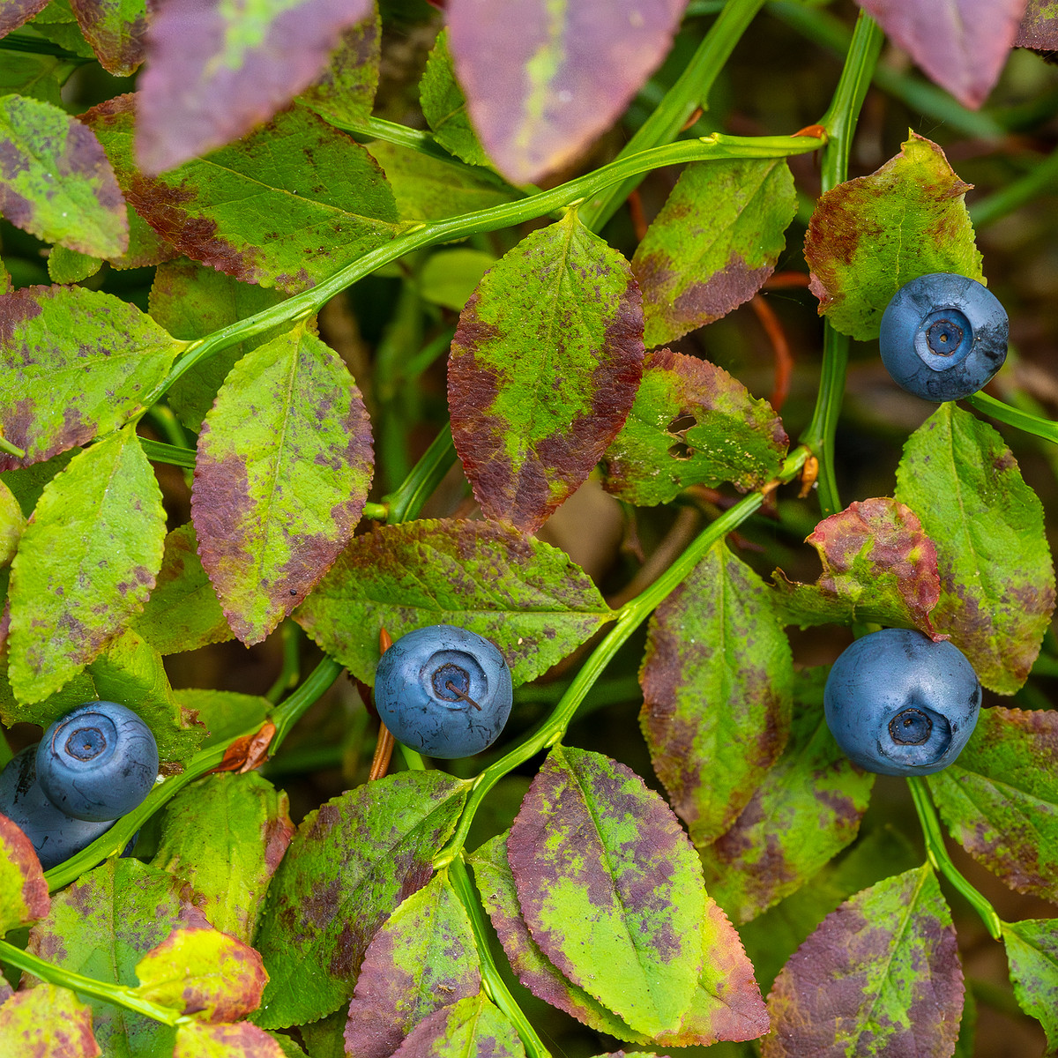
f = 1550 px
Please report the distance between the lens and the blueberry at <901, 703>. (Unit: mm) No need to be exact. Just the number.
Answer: 88
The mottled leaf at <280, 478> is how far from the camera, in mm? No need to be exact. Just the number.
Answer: 83
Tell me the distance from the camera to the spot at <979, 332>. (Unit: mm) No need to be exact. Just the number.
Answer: 88
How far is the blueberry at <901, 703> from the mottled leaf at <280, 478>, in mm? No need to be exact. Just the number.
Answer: 37
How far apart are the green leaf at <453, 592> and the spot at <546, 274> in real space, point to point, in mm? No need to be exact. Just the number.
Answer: 19
